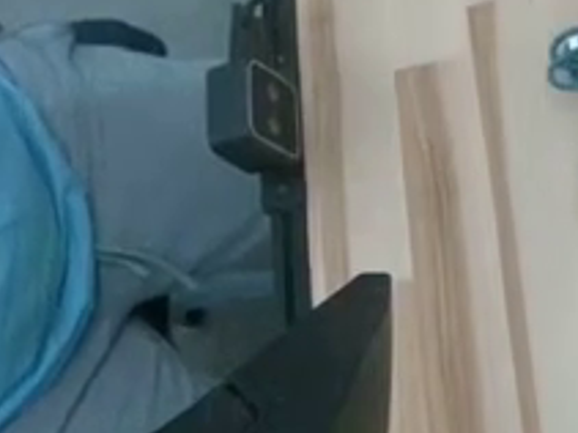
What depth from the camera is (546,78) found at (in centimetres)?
41.9

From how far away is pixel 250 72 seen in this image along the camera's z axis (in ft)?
1.44

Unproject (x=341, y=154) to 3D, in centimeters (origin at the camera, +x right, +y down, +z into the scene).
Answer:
(2.8, -3.2, 46.5)

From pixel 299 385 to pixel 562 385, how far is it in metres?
0.33

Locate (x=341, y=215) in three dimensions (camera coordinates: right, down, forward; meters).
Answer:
(0.028, -0.001, 0.456)

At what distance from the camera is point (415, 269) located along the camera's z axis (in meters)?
0.43

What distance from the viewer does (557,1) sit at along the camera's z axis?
0.43 metres

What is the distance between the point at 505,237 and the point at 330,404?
1.157 feet

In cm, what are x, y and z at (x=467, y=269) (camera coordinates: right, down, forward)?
(8.5, 2.5, 41.6)

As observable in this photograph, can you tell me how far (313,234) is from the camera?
461 mm

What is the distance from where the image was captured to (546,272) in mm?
397

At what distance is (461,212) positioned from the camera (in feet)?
1.39

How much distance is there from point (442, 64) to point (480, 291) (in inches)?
4.76

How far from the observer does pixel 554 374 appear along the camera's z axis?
0.38 metres

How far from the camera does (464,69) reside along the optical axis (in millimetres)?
442

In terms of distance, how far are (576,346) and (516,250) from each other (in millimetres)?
52
